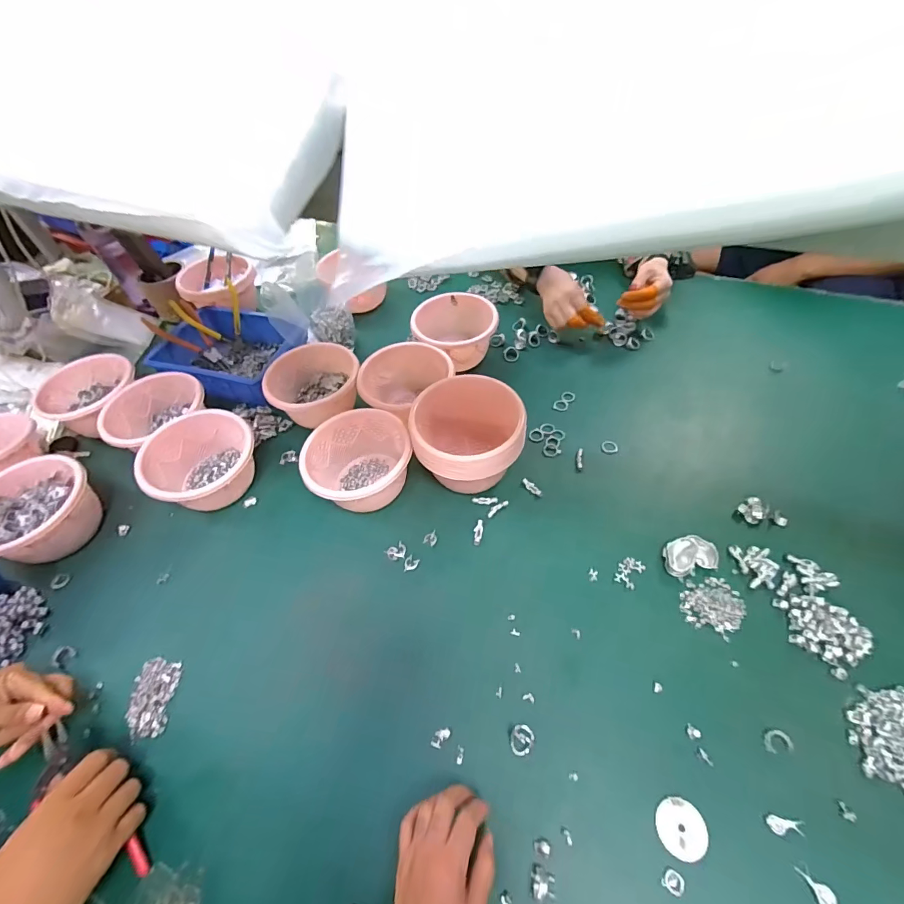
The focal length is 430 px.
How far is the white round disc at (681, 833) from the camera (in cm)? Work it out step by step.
Endpoints: (681, 798), (681, 861)
Actual size: about 5.8 cm
Size in the image = 861 - 798 = 63 px
Depth = focal length * actual size / size in the image = 430 * 5.8 / 63 = 39.6 cm
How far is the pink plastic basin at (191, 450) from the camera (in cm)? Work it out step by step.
Endpoints: (134, 461), (254, 461)
Actual size: about 17.5 cm
Size in the image = 254 - 134 = 120 px
Depth = focal length * actual size / size in the image = 430 * 17.5 / 120 = 62.7 cm
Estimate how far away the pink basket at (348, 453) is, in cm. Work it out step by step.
Endpoints: (298, 460), (411, 460)
Actual size: about 16.2 cm
Size in the image = 411 - 298 = 113 px
Depth = focal length * actual size / size in the image = 430 * 16.2 / 113 = 61.6 cm
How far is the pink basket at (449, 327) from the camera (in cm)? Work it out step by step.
Endpoints: (417, 307), (483, 359)
Actual size: about 15.3 cm
Size in the image = sqrt((483 - 417)^2 + (359 - 307)^2) = 84 px
Depth = focal length * actual size / size in the image = 430 * 15.3 / 84 = 78.3 cm
